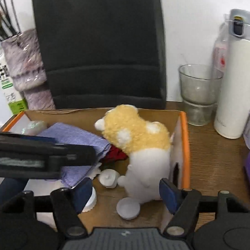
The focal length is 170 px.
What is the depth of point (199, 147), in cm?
27.9
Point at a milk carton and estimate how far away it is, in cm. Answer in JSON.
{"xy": [5, 79], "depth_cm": 37.6}
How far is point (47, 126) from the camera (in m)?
0.32
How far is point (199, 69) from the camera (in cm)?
31.1
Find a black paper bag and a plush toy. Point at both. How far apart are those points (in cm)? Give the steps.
Black paper bag: at (101, 42), depth ~ 25.4 cm
Plush toy: at (140, 145), depth ~ 21.6 cm
Difference in the image plane ~ 18.4 cm
Depth difference = 25.4 - 21.6 = 3.8 cm
Total distance = sqrt(difference in the image plane**2 + depth difference**2) = sqrt(18.4**2 + 3.8**2) = 18.8 cm
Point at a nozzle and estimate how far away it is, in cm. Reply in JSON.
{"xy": [109, 178], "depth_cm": 23.9}
